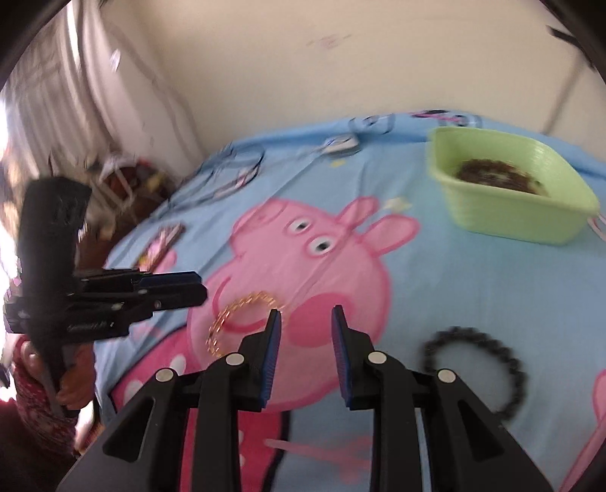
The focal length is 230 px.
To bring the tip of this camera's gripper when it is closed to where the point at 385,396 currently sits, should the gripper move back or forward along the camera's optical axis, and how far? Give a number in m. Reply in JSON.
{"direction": "back", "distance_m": 0.071}

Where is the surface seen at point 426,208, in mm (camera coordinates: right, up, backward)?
(121, 49, -204)

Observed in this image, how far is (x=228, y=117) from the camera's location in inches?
21.27

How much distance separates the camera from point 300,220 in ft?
0.835

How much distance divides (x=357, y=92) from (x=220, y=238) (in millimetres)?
357

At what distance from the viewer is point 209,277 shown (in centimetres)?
23.5

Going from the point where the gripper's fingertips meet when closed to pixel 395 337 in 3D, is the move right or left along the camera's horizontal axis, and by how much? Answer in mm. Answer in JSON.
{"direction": "right", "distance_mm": 56}

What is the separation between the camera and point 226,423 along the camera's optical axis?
0.159 feet

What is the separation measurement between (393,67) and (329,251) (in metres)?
0.352

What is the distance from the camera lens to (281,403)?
0.407 ft

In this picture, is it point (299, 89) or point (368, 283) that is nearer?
point (368, 283)

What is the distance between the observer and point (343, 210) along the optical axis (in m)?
0.243

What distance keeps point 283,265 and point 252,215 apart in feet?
0.390

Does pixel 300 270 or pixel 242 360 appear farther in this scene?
pixel 300 270

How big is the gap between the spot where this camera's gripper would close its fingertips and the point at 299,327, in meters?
0.034

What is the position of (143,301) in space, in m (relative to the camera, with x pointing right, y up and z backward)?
(-0.103, -0.027, -0.120)

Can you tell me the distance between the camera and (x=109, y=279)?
145 mm

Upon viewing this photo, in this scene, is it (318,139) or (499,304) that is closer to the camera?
(499,304)

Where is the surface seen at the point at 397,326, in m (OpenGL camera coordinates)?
(0.060, -0.044, -0.136)

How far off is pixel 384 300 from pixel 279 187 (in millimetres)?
243

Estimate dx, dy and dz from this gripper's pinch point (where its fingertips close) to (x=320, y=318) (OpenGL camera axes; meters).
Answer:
(0.010, -0.006, -0.032)

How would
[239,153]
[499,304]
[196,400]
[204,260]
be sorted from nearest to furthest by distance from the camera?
1. [196,400]
2. [499,304]
3. [204,260]
4. [239,153]

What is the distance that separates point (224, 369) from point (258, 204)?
273mm

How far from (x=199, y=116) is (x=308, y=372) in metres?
0.766

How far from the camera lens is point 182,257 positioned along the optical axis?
285mm

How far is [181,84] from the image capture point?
1.644ft

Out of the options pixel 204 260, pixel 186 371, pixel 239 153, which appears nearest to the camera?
pixel 186 371
